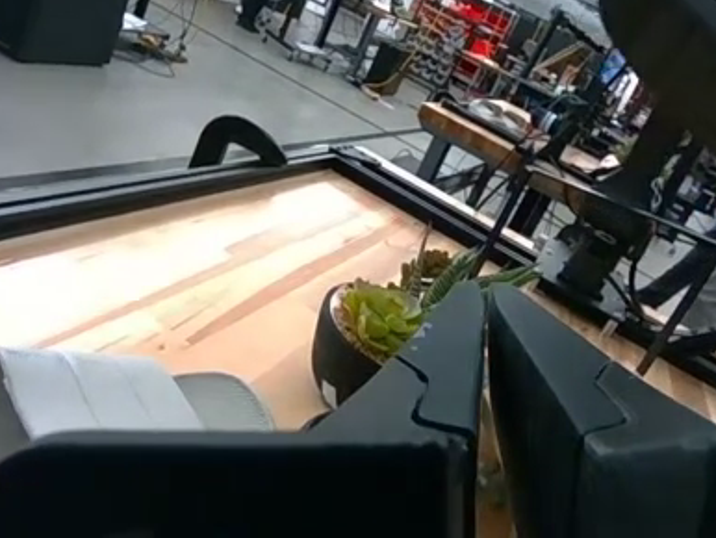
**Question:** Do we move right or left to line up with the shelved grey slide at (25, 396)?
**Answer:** left

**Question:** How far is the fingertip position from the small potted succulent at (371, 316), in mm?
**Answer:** 253 mm

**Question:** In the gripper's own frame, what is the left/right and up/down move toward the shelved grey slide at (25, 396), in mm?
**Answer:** 158 mm to the left; 79 mm down

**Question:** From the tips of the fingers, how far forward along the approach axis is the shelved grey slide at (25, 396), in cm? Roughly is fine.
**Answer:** 8 cm

